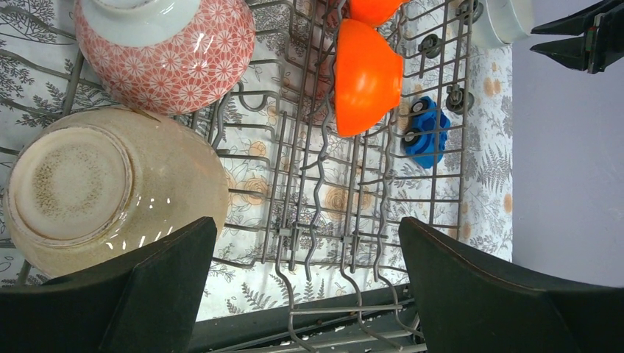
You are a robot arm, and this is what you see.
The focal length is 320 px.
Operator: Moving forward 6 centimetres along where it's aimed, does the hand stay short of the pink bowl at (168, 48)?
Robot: Yes.
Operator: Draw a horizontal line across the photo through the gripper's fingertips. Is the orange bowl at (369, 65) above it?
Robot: Yes.
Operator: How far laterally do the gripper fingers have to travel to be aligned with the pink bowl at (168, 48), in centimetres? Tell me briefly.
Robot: 8.0 centimetres to the left, more or less.
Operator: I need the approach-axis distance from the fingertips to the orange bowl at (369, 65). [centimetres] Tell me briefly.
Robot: 16.8 centimetres in the pointing direction.
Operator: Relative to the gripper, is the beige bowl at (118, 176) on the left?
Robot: Yes.
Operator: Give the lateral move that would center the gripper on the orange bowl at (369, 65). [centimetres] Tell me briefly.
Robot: 5.0 centimetres to the right or so.
